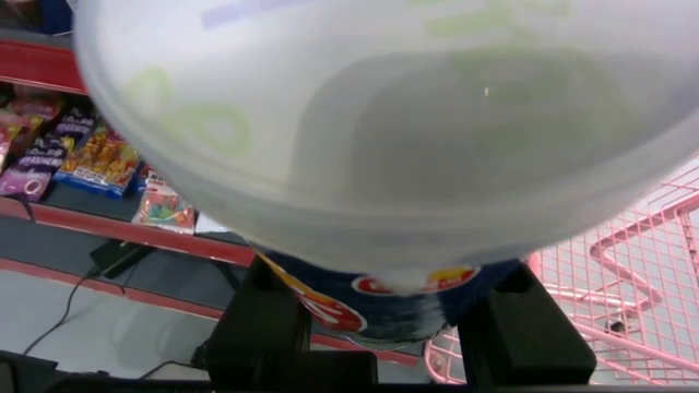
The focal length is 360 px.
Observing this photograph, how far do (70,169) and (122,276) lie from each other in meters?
0.453

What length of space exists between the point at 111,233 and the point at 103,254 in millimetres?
420

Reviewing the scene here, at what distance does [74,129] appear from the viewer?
0.803 metres

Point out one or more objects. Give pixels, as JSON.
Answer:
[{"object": "pink cart", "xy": [612, 317]}]

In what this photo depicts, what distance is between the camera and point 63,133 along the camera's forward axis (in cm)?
79.7

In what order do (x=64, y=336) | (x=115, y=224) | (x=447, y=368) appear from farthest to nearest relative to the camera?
(x=64, y=336) > (x=447, y=368) > (x=115, y=224)

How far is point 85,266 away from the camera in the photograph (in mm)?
1052

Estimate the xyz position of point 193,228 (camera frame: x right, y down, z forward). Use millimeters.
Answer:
(-295, 61, 688)

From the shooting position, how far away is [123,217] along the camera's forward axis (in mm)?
701

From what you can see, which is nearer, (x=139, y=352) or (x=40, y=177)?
(x=40, y=177)

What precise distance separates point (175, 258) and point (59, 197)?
0.406 meters

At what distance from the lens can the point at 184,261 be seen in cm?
107.4

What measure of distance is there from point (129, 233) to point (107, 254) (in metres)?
0.446

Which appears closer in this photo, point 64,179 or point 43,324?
point 64,179

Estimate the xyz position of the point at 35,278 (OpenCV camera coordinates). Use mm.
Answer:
(-1000, 263, 1142)

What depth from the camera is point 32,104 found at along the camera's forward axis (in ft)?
2.798

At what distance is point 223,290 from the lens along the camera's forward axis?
1031mm

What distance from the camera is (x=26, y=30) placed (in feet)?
1.106
